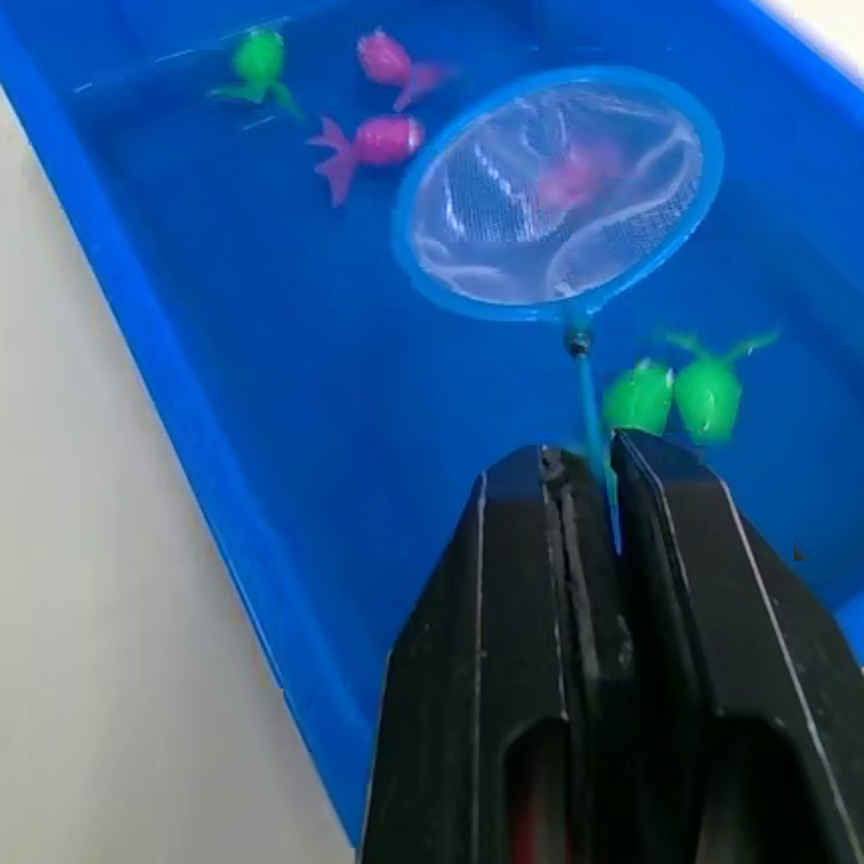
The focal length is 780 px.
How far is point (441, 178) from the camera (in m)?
0.188
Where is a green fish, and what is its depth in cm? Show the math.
Pixel: (262, 52)
Opposite edges: (257, 103), (277, 34)
Size in pixels = sqrt((277 - 257)**2 + (103 - 34)**2) = 72 px
Real size ~ 2.8 cm
Distance = focal length * real size / size in pixels = 780 * 2.8 / 72 = 30.3 cm
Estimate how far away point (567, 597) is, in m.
0.065
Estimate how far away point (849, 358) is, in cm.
22.5
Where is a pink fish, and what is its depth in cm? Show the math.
Pixel: (386, 140)
Opposite edges: (316, 171), (397, 116)
Size in pixels = sqrt((397 - 316)**2 + (171 - 116)**2) = 98 px
Real size ~ 3.4 cm
Distance = focal length * real size / size in pixels = 780 * 3.4 / 98 = 27.1 cm
